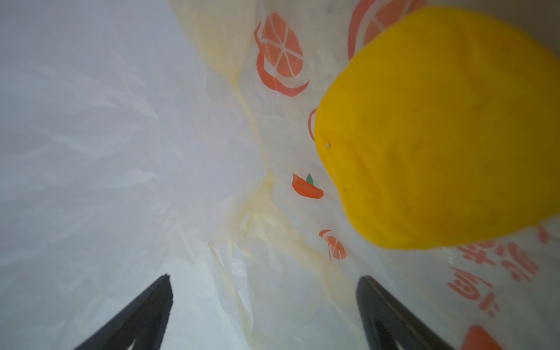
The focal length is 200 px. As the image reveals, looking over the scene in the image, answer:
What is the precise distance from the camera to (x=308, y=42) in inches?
4.98

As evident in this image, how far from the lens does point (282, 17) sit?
132 mm

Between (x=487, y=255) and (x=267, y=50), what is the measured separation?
195 millimetres

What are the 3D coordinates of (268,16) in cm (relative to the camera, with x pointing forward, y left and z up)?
(14.2, -0.3, 10.8)

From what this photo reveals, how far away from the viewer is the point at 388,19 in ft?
0.283

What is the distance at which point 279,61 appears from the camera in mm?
160

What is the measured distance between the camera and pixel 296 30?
0.129 metres

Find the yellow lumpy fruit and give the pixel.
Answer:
[439,127]

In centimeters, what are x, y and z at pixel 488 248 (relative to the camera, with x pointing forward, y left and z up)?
(10.8, -12.3, -3.8)

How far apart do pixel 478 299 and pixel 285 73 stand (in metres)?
0.205

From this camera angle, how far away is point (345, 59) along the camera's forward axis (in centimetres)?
11.3

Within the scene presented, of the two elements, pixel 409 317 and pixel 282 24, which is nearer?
pixel 409 317

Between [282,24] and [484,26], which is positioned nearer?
[484,26]

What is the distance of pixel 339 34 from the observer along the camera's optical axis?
0.352ft

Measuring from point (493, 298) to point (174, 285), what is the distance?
13.21 inches

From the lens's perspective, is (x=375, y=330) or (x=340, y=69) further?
(x=340, y=69)

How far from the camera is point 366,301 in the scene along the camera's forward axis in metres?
0.087

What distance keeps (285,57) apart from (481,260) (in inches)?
6.98
